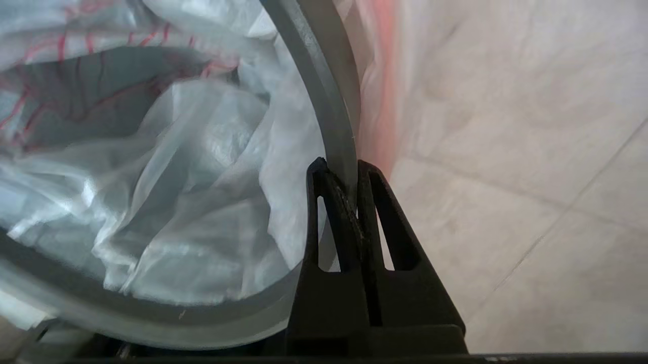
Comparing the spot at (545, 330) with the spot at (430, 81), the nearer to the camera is the spot at (430, 81).
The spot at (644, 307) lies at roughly 47.9 cm from the camera.
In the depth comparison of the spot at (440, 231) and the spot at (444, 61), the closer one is the spot at (444, 61).
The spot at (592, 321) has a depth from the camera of 51.5 cm.
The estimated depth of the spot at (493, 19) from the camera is 31.6 cm.
